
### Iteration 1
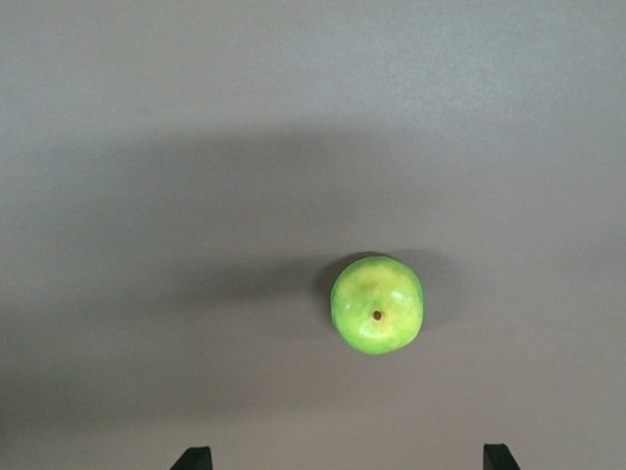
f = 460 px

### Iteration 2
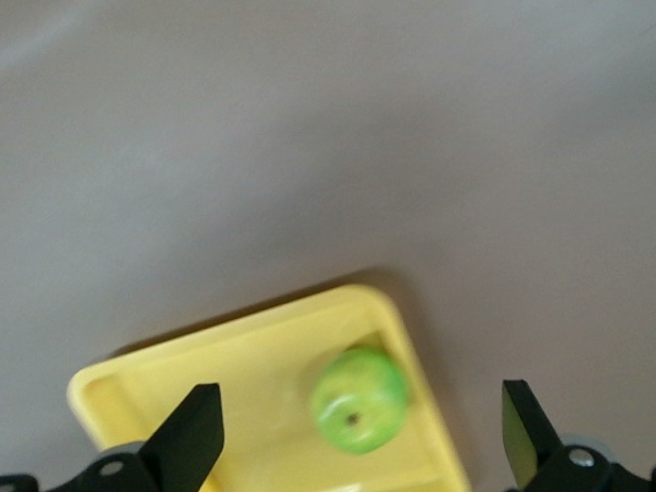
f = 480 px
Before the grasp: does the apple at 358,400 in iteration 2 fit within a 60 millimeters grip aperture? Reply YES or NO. NO
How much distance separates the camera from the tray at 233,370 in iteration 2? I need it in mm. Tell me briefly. Estimated at 451 millimeters.
